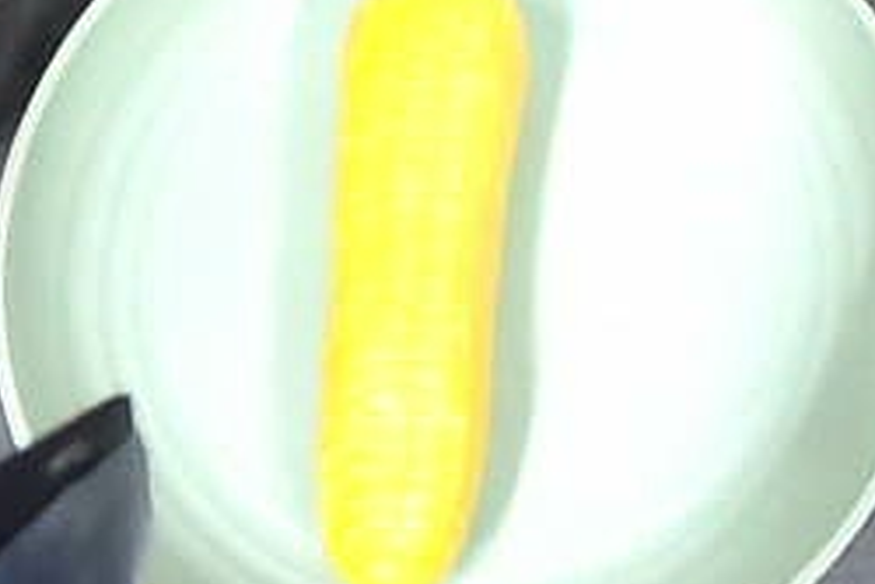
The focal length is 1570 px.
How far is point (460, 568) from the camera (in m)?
0.327
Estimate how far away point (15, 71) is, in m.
0.377
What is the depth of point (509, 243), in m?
0.352
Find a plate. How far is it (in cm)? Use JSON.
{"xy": [838, 176], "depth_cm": 34.8}
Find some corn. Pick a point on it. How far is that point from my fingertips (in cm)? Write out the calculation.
Where the fingertips would meet: at (544, 436), depth ≈ 13.4 cm
Corn: at (418, 278), depth ≈ 31.3 cm
Ahead = object depth - fingertip depth = 31.3 - 13.4 = 17.9 cm
Right of the fingertips ≈ -2.5 cm
Down from the fingertips ≈ 0.3 cm
Total distance = sqrt(ahead^2 + right^2 + down^2) = sqrt(17.9^2 + (-2.5)^2 + 0.3^2) = 18.1 cm
